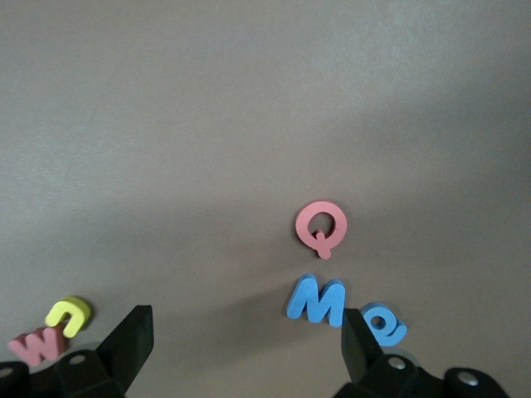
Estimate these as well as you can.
> Tell the distance of the fingers tips to the blue letter seen at (304,296). Give it in centimetres. No need to be exact. Answer in a sentence.
The Euclidean distance from the gripper fingertips to the blue letter seen at (304,296) is 6 cm.
